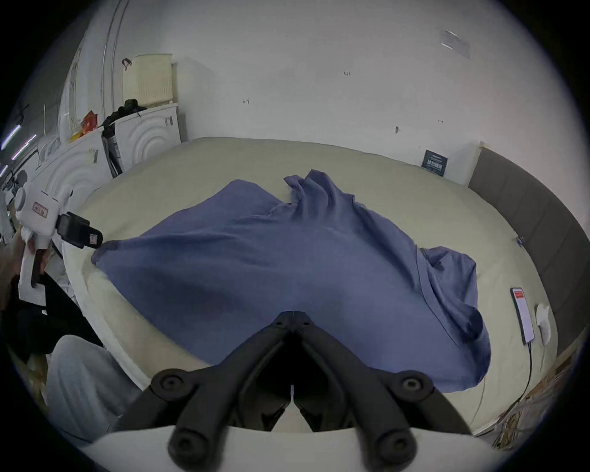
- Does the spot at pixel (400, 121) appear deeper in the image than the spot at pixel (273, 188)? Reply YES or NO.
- YES
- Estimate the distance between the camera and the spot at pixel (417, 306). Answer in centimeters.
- About 19.6 cm
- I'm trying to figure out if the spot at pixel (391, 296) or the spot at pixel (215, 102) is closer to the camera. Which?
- The spot at pixel (391, 296)
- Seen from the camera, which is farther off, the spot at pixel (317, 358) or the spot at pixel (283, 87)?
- The spot at pixel (283, 87)
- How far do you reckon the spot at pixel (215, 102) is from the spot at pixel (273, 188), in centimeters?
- About 115.0 cm
